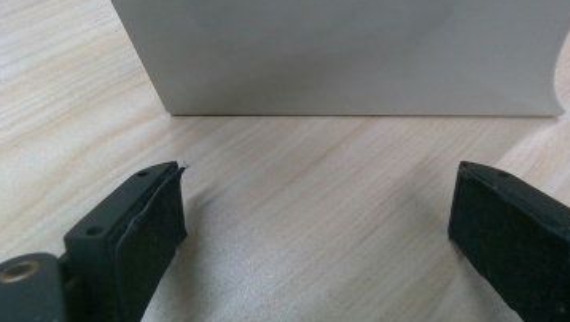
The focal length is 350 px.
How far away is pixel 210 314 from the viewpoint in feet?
0.32

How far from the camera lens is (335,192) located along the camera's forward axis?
0.12 meters

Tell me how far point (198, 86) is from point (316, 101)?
41 mm

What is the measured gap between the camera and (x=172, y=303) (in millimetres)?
100

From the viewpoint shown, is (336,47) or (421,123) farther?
(421,123)

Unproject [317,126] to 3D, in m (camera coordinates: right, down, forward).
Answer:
(0.012, -0.013, 0.129)

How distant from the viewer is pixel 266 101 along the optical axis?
0.12m

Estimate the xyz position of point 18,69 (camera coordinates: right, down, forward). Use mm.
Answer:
(-111, -38, 141)

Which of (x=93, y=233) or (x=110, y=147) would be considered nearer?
(x=93, y=233)

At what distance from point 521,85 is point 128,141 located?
0.456 ft

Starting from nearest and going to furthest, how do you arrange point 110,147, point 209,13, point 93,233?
point 93,233 < point 209,13 < point 110,147

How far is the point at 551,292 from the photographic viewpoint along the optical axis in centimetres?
6.5

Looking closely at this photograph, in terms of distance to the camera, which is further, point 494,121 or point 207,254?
point 494,121

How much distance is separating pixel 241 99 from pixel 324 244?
2.26 inches

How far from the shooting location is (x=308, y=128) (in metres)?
0.13

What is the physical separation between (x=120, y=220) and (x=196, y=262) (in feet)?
0.15

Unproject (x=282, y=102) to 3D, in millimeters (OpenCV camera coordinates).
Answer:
(-1, -21, 124)

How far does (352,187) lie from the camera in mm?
118

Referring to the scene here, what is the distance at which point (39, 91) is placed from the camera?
136mm

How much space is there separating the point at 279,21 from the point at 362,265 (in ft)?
0.25

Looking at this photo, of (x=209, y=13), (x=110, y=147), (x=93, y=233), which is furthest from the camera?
(x=110, y=147)

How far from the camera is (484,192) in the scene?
0.08 metres

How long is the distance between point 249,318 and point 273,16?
85 millimetres
